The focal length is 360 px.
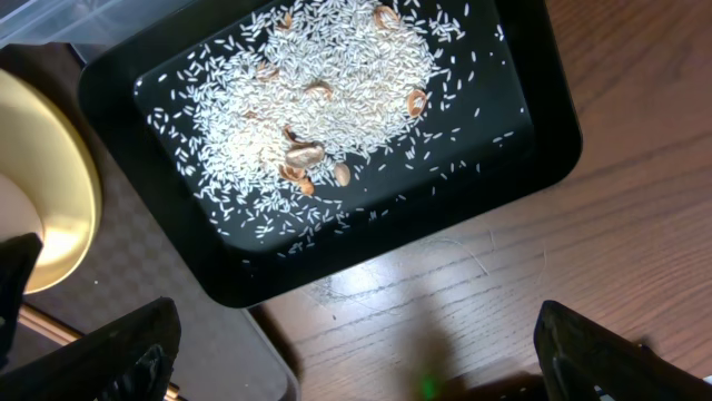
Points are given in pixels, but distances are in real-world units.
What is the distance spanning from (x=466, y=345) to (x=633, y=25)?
27.2 cm

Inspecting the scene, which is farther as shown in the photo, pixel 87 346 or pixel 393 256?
pixel 393 256

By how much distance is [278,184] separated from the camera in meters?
0.271

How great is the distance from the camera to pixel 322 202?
27.6 centimetres

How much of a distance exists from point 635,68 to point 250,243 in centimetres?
30.3

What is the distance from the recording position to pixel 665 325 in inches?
12.12

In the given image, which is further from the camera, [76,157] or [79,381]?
[76,157]

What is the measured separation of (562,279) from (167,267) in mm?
327

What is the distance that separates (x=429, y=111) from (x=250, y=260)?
18.1cm

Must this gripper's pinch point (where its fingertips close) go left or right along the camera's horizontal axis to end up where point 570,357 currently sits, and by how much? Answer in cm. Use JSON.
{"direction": "right", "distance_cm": 4.9}

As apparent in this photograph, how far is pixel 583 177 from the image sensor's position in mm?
266

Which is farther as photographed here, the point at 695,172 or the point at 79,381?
the point at 695,172

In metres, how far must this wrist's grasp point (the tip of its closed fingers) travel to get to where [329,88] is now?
0.187

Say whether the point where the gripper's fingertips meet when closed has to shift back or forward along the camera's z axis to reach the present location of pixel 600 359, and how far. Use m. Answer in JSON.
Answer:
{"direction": "back", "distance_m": 0.024}

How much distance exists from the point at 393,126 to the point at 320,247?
4.29 inches

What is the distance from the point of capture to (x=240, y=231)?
287mm

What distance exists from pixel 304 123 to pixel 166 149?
10.7cm

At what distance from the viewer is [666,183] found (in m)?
0.266

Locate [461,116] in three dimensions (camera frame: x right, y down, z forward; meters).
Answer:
(0.076, -0.057, 0.251)

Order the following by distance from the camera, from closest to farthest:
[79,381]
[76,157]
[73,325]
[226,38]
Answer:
[79,381], [226,38], [76,157], [73,325]

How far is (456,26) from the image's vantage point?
9.16 inches

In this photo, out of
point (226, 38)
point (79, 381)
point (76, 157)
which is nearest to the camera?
point (79, 381)

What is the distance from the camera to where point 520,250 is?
288mm

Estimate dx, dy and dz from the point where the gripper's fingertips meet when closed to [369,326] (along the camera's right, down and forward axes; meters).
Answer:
(0.015, 0.078, 0.222)

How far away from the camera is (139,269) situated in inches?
11.78

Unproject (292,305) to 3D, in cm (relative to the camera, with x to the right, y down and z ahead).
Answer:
(-5.2, 9.2, 31.2)

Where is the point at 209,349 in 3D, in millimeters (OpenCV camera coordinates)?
(-129, 136, 325)
